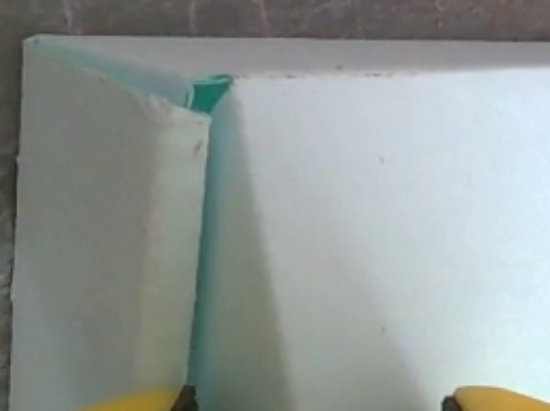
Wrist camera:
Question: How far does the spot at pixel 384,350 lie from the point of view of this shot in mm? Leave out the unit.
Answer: 95

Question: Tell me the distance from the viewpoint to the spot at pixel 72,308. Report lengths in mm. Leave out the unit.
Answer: 108

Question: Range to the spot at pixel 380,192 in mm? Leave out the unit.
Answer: 99

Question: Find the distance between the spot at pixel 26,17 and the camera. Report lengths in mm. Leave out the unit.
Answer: 113

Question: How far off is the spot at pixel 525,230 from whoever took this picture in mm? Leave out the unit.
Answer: 116

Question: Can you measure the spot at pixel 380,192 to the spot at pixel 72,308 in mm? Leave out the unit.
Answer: 42

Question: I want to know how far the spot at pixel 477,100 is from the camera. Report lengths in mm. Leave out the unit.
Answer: 113

